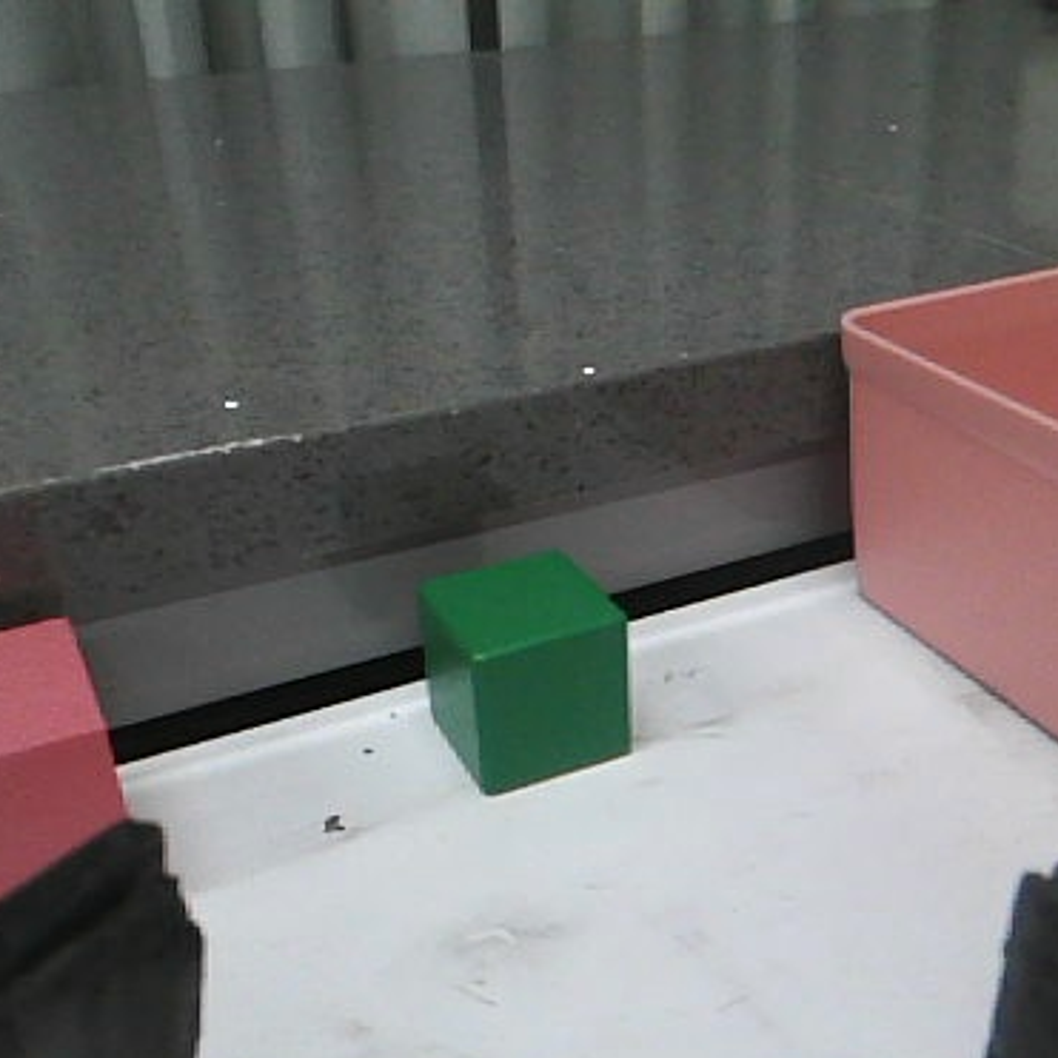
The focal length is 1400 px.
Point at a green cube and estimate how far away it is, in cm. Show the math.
Pixel: (520, 634)
Edges: (504, 562), (554, 773)
Size in pixels = √((554 - 504)² + (773 - 562)²) = 217 px
True size ≈ 6.6 cm
Depth = focal length × true size / size in pixels = 1400 × 6.6 / 217 = 42.6 cm
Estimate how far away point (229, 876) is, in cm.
38.3
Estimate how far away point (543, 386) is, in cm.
43.3
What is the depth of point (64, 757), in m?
0.34
